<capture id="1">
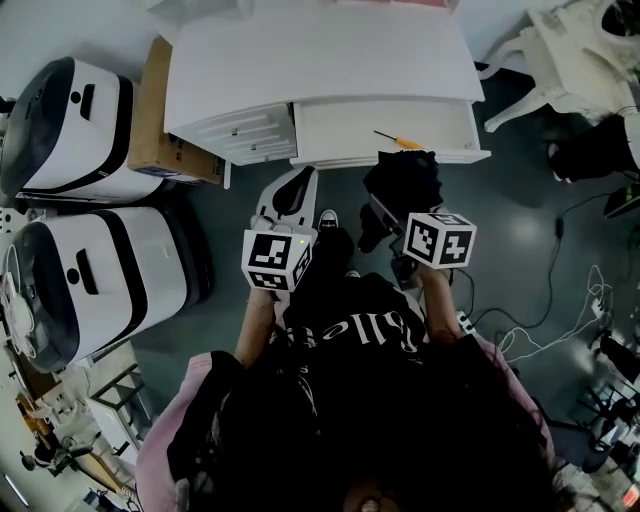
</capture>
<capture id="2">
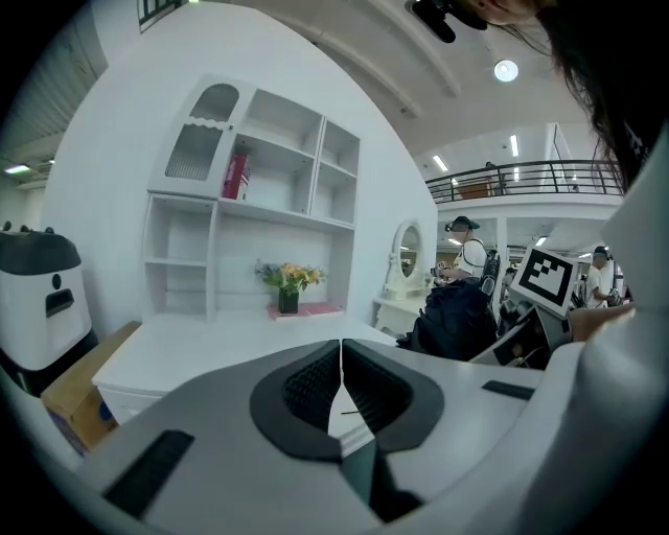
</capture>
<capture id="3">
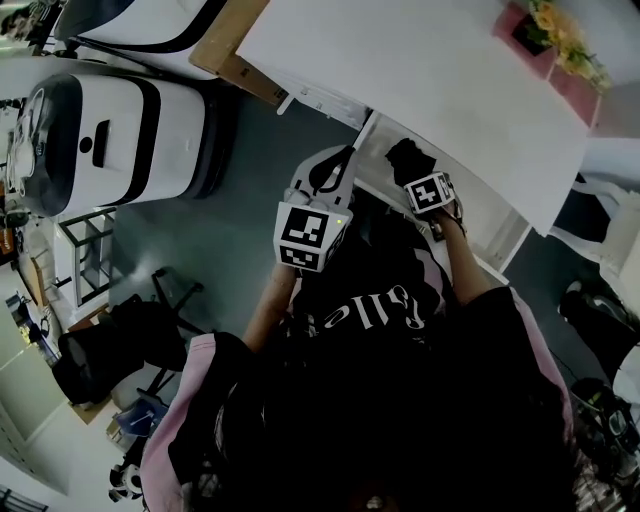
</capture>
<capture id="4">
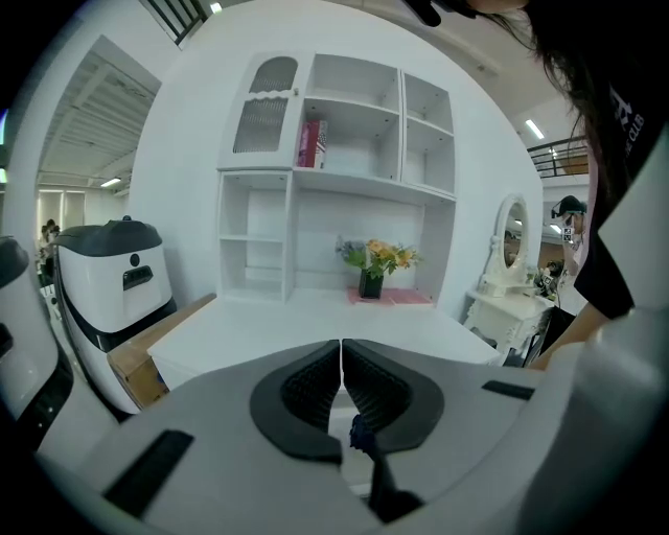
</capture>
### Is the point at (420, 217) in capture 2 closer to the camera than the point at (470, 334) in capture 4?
no

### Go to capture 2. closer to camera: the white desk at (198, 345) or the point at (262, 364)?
point at (262, 364)

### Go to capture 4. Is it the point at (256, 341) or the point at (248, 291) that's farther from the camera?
point at (248, 291)

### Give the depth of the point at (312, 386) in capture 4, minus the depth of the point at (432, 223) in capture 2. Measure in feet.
-6.6

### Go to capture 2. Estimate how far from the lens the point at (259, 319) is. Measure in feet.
2.2

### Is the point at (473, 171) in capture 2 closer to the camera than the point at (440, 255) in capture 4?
no

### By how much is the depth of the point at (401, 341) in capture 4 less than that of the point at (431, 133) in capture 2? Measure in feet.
9.2

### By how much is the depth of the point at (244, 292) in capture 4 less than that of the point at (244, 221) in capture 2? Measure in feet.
0.5

